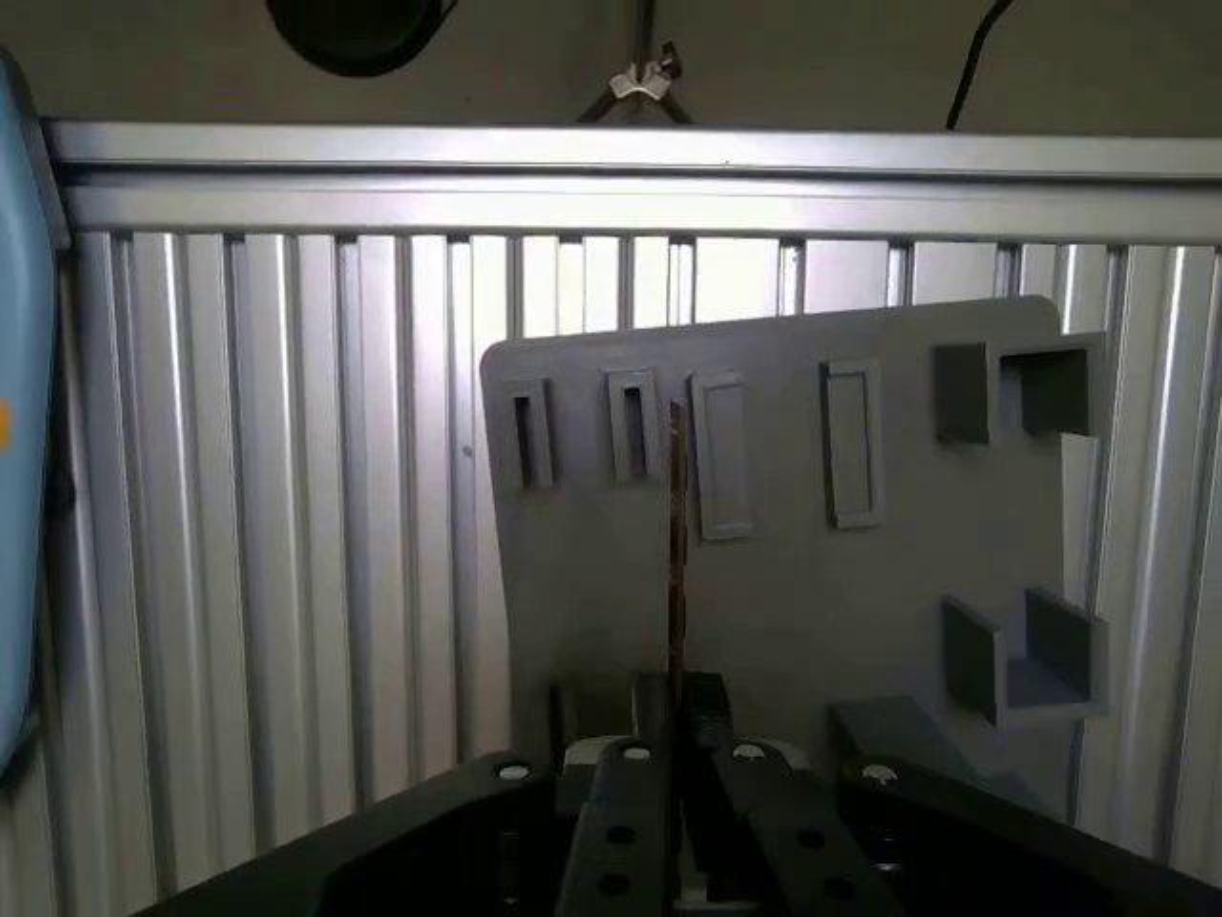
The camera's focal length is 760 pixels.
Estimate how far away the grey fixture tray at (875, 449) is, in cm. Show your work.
Actual size ≈ 20.5 cm
Opposite edges: (503, 562), (1060, 555)
Size in the image = √((1060 − 503)² + (562 − 555)²) = 557 px
Depth = focal length × actual size / size in the image = 760 × 20.5 / 557 = 28.0 cm
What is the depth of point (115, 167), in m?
0.260
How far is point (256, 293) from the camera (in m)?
0.266
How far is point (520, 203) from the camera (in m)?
0.263
